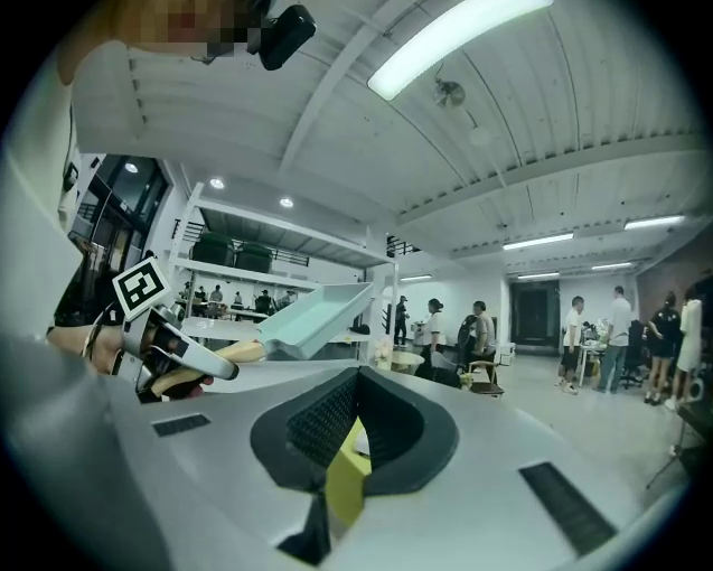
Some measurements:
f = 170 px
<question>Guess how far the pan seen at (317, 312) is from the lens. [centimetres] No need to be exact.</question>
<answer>Around 39 cm.</answer>
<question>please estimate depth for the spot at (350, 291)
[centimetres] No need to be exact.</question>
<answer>Around 38 cm.</answer>
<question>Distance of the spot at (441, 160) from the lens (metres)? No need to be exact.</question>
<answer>Around 1.50 m.</answer>
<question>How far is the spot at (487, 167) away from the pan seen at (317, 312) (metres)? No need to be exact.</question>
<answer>Around 2.33 m.</answer>
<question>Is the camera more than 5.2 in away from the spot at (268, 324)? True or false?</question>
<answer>True.</answer>
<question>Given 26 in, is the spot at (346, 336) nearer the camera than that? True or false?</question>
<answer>False.</answer>
